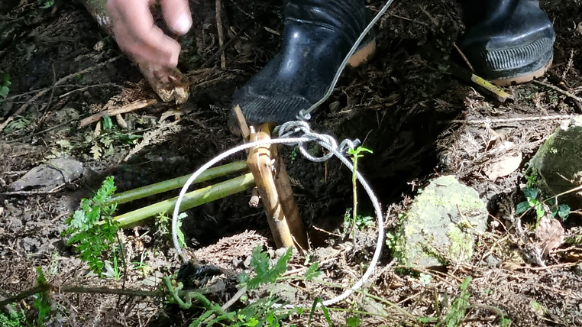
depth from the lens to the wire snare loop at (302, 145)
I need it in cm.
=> Approximately 79.1cm.
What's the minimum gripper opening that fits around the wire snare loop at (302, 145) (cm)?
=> Approximately 22.6cm.
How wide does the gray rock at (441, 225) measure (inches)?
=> Approximately 4.9in.
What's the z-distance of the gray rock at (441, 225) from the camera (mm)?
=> Approximately 741mm.
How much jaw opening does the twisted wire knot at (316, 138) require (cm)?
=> Approximately 3.6cm.
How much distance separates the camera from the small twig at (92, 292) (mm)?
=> Approximately 673mm.
